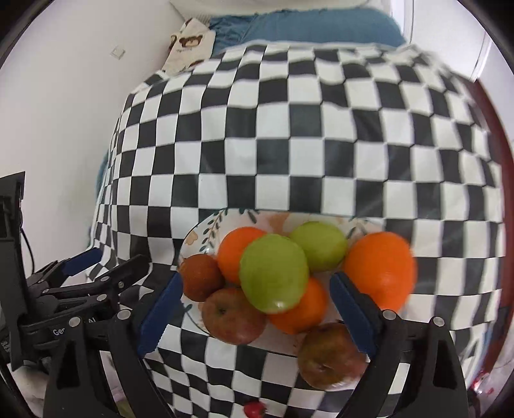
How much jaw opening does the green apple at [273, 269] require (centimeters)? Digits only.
5.7
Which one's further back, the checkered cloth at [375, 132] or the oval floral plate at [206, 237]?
oval floral plate
